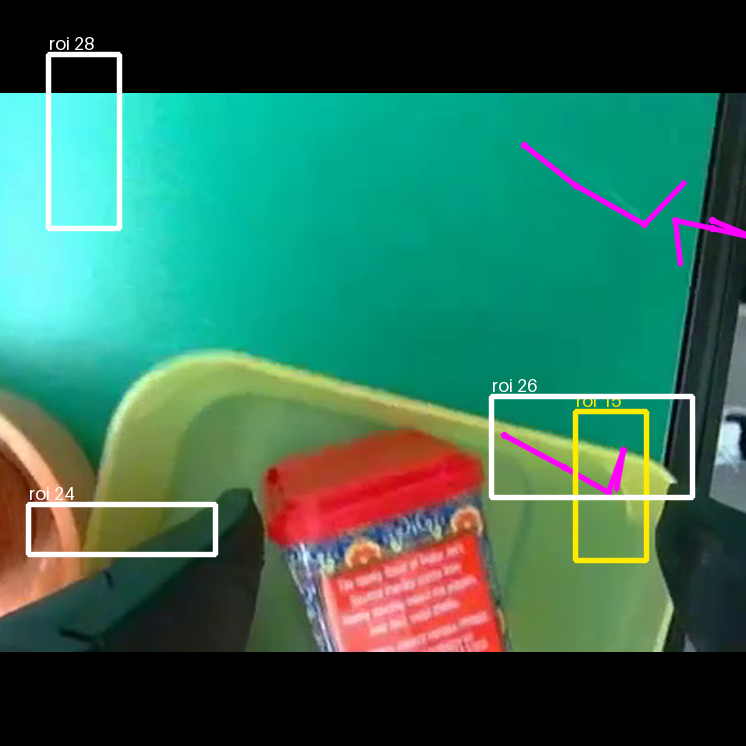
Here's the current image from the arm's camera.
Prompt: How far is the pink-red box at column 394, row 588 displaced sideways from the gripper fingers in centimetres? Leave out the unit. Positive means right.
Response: -1.2

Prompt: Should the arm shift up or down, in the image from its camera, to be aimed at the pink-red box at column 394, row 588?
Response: down

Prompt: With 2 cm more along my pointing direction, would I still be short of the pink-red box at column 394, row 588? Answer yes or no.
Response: no

